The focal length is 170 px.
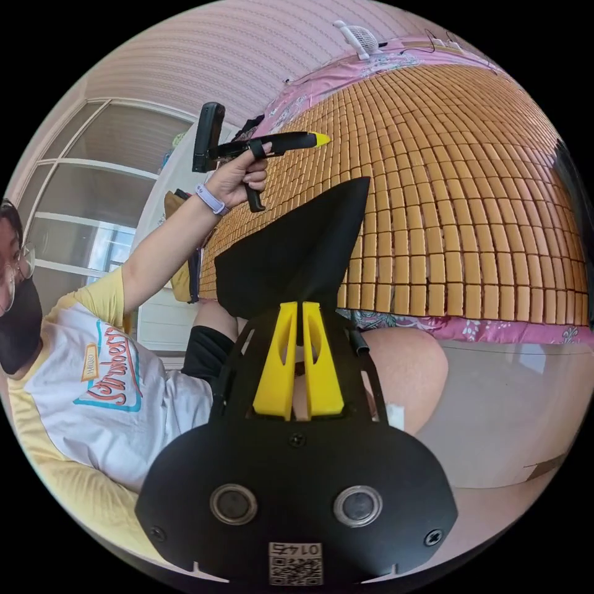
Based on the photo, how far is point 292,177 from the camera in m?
0.442

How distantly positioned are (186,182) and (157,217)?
0.413m

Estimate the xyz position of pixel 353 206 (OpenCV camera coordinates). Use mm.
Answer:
(93, -163, 257)

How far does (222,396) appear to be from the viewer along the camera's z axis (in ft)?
0.199

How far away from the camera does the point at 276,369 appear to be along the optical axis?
0.073 meters

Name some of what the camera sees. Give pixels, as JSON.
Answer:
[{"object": "black long pants", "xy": [297, 253]}, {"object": "bamboo mat", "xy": [471, 185]}, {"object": "bare knee", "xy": [406, 371]}]

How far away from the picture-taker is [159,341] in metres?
1.404

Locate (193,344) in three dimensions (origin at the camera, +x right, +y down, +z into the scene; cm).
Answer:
(-34.4, 13.4, 50.5)

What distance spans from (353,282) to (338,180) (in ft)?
0.771

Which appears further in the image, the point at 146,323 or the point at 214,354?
the point at 146,323

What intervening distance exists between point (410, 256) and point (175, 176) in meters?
1.840

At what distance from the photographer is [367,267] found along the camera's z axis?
0.257 m

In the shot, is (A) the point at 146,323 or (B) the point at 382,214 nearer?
(B) the point at 382,214

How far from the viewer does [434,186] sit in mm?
178

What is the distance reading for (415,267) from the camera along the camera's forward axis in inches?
8.09

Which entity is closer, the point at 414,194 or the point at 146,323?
the point at 414,194

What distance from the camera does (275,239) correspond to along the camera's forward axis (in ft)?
1.357

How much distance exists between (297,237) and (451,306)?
0.311 metres
